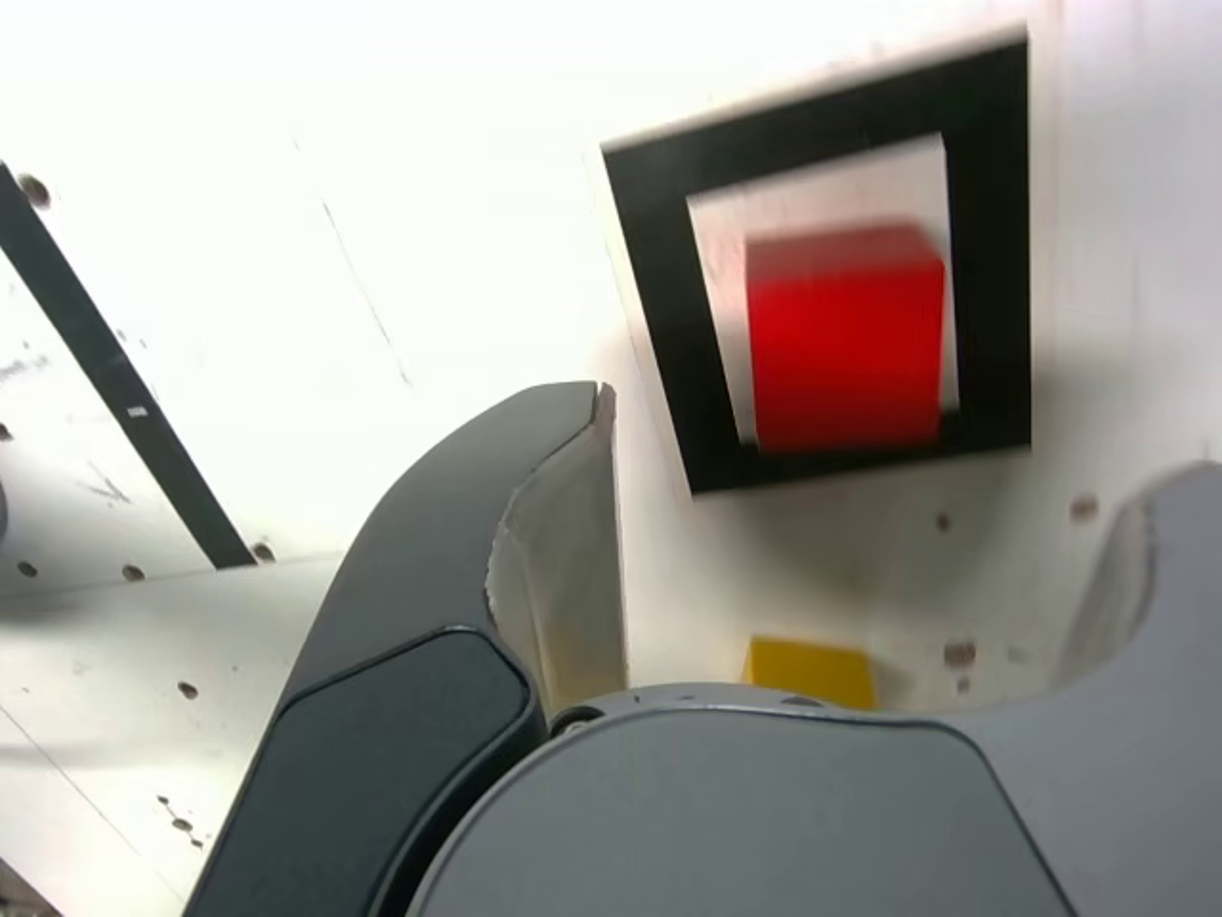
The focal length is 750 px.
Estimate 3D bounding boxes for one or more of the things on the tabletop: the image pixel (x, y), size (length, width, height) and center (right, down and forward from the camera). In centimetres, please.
red cube: [844, 327], [4.0, 3.9, 4.3], [5.4, -3.1, 17.9] cm

